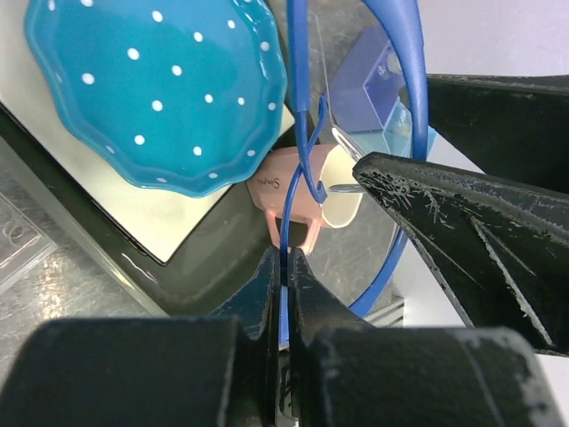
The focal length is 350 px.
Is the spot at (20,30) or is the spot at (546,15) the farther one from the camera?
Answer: The spot at (546,15) sits farther back.
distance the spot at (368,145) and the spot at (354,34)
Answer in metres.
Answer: I get 0.184 m.
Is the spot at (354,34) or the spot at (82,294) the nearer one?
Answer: The spot at (82,294).
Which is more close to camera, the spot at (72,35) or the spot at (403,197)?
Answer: The spot at (403,197) is nearer.
